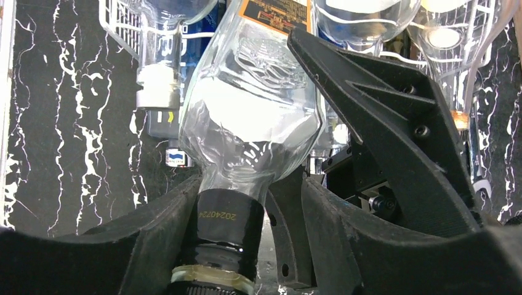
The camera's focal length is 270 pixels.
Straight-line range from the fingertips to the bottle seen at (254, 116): 4 centimeters.
